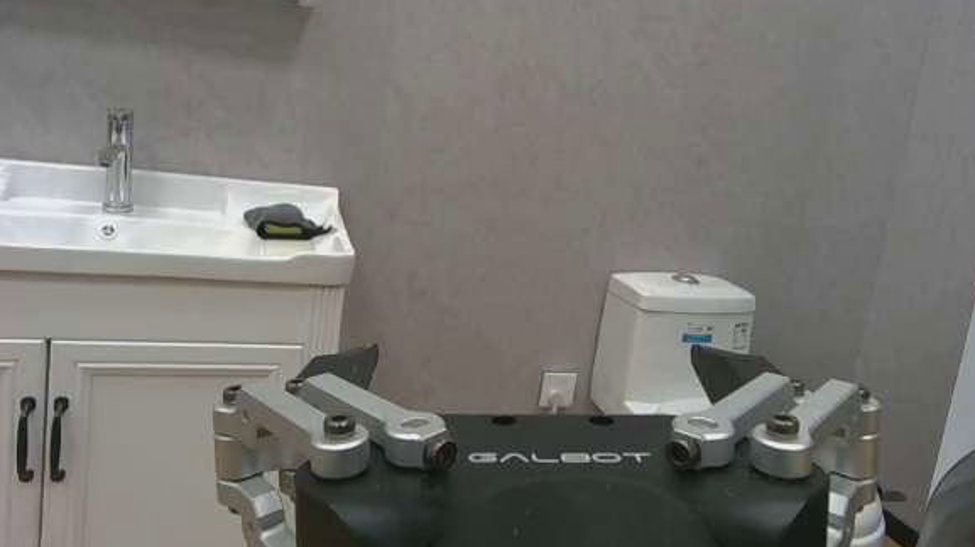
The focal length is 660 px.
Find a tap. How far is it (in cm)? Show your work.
Position in the image: (115, 157)
Endpoints: (115, 108), (115, 213)
Size in pixels = 213 - 108 = 105 px
Physical size ≈ 19.6 cm
Distance from the camera = focal length * physical size / size in pixels = 660 * 19.6 / 105 = 123.2 cm
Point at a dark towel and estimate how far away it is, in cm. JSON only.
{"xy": [281, 222], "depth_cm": 119.2}
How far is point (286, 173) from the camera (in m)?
1.389
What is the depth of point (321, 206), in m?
1.360
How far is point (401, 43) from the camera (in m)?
1.415
